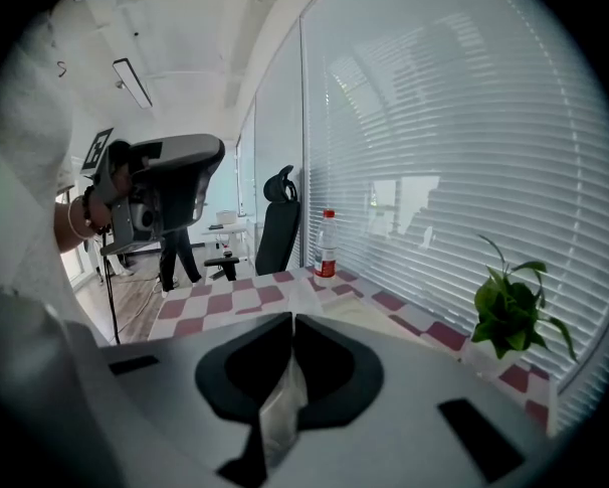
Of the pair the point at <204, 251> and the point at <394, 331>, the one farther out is the point at <204, 251>.
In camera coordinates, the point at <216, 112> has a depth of 252.3 cm.
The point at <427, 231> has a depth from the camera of 32.9 cm.
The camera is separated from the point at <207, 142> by 11.5 cm.
